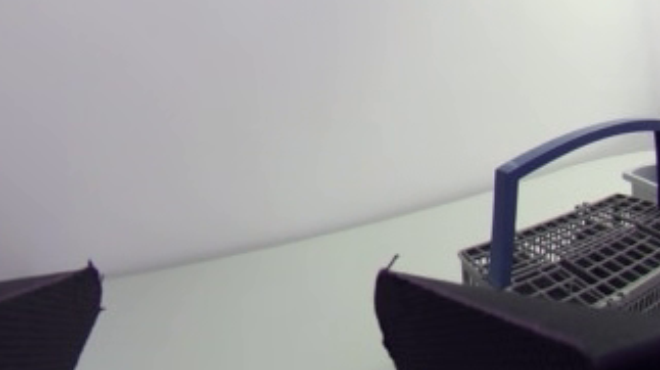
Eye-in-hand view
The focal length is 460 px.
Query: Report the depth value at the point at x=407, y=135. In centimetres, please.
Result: It's about 84.8 cm away.
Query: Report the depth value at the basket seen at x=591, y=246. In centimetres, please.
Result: It's about 34.9 cm away.
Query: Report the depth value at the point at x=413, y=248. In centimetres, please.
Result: It's about 70.8 cm away.
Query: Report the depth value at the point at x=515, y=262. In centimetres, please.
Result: It's about 36.8 cm away.
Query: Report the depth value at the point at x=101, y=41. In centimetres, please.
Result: It's about 68.3 cm away.
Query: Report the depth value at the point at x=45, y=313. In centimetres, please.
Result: It's about 7.1 cm away.
